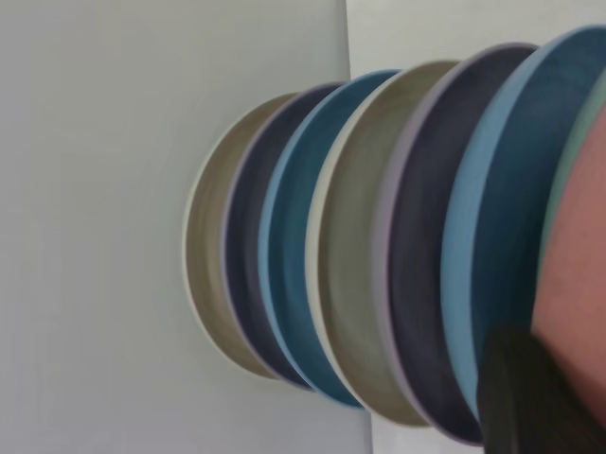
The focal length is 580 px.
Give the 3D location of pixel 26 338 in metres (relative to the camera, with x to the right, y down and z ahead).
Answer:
(-0.174, 0.064, 0.361)

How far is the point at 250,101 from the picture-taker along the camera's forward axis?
46.8 cm

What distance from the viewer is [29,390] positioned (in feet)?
1.18

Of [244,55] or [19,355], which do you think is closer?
[19,355]

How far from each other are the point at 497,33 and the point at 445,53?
44mm

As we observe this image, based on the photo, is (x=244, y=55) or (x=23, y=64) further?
(x=244, y=55)

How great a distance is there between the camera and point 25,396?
1.177 feet

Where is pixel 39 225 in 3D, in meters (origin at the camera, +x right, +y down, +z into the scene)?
(-0.169, -0.005, 0.367)

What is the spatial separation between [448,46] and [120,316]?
0.30 m

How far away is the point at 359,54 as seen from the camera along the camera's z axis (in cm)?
48.9

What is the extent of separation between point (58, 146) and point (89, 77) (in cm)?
5.2

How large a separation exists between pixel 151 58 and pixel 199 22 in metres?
0.05

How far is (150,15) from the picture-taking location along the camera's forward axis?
41.6cm

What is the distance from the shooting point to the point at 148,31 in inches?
16.31

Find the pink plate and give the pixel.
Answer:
(578, 284)

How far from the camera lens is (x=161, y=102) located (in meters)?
0.42

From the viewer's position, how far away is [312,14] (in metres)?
0.51
